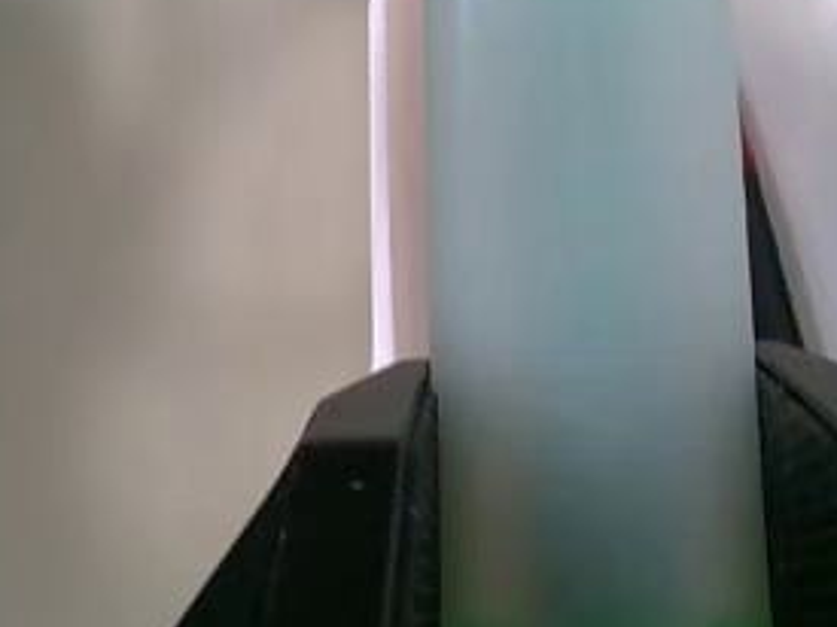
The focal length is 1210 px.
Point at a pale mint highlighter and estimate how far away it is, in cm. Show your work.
Position in the image: (579, 266)
Edges: (436, 390), (755, 375)
Size in pixels = √((755 - 436)² + (390 - 375)²) = 319 px
True size ≈ 2.4 cm
Distance = focal length × true size / size in pixels = 1210 × 2.4 / 319 = 9.1 cm
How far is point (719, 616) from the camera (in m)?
0.085
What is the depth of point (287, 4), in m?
0.235
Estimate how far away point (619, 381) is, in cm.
8.9
